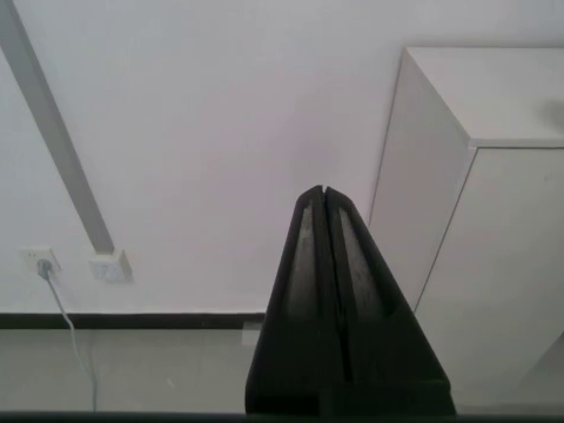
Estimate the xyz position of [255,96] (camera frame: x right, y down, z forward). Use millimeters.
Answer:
(-40, -176, 595)

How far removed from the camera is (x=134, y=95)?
0.593 metres

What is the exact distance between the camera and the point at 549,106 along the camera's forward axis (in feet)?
1.257

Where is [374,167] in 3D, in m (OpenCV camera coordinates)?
(0.164, -0.078, 0.681)

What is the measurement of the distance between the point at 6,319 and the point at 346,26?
3.439 feet

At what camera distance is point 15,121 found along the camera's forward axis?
2.050 ft

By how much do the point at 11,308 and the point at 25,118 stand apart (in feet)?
1.906

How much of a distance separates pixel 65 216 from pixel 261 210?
381 mm

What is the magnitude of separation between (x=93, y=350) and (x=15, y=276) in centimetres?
25.5

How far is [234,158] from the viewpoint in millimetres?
668

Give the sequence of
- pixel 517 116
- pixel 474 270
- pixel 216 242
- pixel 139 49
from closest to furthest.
pixel 517 116, pixel 474 270, pixel 139 49, pixel 216 242

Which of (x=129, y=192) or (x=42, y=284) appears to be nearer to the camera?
(x=129, y=192)

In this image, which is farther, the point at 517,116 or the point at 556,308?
the point at 556,308

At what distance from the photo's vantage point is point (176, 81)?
579 millimetres

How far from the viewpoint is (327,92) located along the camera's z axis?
0.592 m

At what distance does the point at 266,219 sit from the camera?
76.2 cm

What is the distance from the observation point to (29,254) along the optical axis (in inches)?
32.69

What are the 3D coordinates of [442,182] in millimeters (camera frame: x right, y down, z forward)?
(174, -31, 414)

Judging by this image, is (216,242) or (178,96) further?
(216,242)

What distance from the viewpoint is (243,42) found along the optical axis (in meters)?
0.545

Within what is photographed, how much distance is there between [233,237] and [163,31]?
0.405 m

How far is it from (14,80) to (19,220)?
0.307 m

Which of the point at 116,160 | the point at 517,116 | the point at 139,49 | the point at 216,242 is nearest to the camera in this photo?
the point at 517,116
